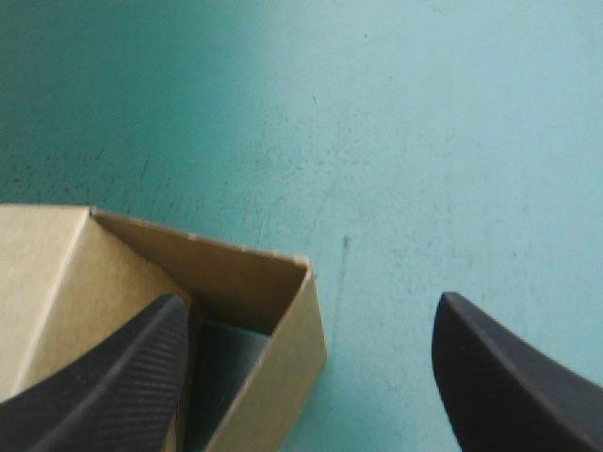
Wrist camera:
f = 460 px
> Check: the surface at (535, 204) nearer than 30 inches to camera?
Yes.
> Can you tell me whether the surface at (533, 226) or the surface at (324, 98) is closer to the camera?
The surface at (533, 226).
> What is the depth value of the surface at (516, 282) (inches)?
Approximately 14.3 inches.
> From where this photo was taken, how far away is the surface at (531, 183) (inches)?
Approximately 15.5 inches.
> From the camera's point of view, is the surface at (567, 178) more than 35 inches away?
No.
